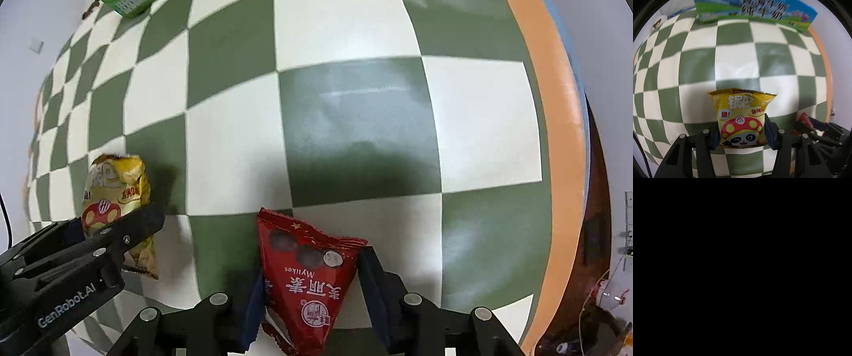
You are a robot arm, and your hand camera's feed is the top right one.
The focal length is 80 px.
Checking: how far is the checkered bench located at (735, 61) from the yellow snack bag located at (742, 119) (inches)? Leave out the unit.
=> 3.5
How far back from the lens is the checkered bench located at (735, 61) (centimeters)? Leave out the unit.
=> 12.6
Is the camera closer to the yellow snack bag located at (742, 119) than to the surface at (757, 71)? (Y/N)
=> Y
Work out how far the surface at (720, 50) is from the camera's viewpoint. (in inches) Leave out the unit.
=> 5.0
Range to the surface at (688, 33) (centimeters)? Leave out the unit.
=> 12.2
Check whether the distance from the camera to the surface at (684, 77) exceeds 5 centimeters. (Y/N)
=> Y
